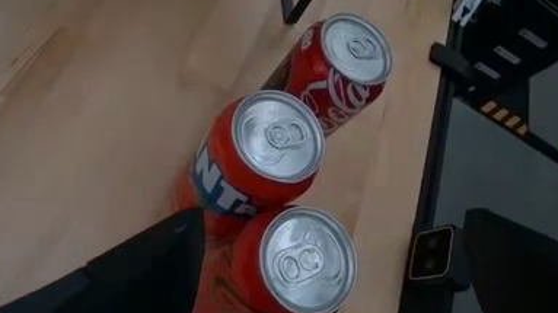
What is the remaining forward travel for the fingers to reach the slim can located at x=251, y=172? Around 0.126 metres.
Say whether the slim can located at x=251, y=172 is left of the gripper. (yes/no) Yes.
